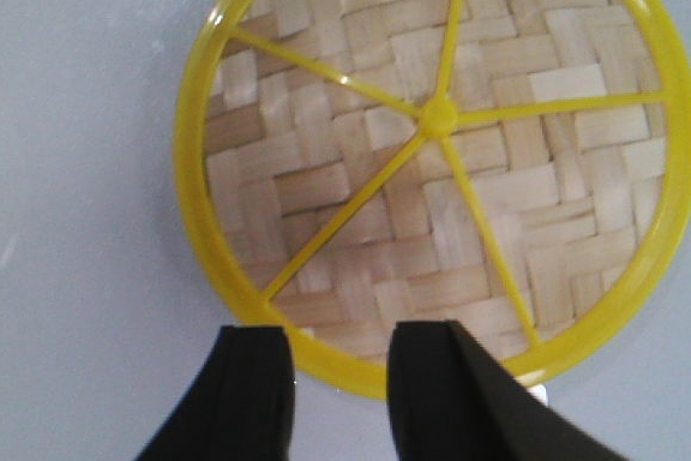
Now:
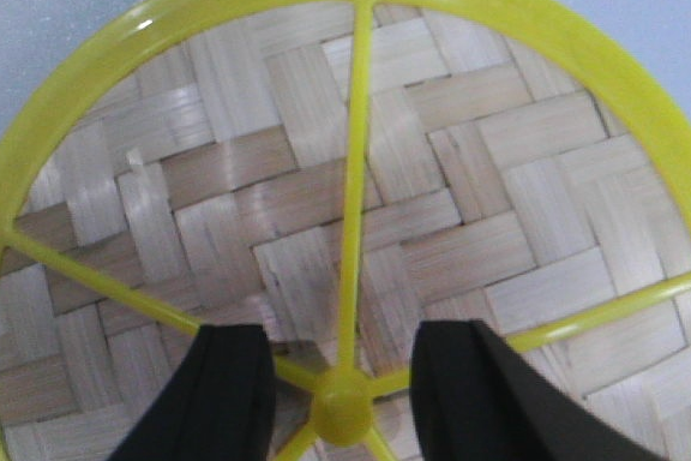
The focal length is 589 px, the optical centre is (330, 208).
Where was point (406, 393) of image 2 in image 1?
[472, 131]
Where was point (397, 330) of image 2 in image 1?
[472, 92]
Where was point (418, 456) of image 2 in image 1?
[476, 172]
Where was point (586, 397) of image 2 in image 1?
[584, 152]
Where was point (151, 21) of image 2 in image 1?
out of view
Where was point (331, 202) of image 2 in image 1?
[440, 14]
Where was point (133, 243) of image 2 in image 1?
[314, 34]
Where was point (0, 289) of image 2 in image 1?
[222, 65]
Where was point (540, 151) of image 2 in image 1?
[568, 5]
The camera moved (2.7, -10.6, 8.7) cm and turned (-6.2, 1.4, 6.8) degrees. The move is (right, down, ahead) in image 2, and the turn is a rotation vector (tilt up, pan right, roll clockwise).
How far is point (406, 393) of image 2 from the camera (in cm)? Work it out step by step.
In image 1: (472, 131)
Lens distortion: small
With the camera's turn undone = (472, 131) rotated by (6.2, -1.4, -6.8) degrees = (446, 50)
Shift in y = 50 - 393 = -343 px
Pixels from centre = 50 - 208 = -158 px
Depth = (focal length × move down - pixels from centre × move ahead) / shift = (589 × (-10.6) - (-158) × 8.7) / (-343) = (-6243.4 - (-1374.6)) / (-343) = -4868.8 / (-343) = 14.2 cm
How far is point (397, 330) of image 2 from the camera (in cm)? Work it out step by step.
In image 1: (472, 92)
Lens distortion: small
With the camera's turn undone = (472, 92) rotated by (6.2, -1.4, -6.8) degrees = (442, 9)
Shift in y = 9 - 330 = -321 px
Pixels from centre = 9 - 208 = -199 px
Depth = (focal length × move down - pixels from centre × move ahead) / shift = (589 × (-10.6) - (-199) × 8.7) / (-321) = (-6243.4 - (-1731.3)) / (-321) = -4512.1 / (-321) = 14.1 cm
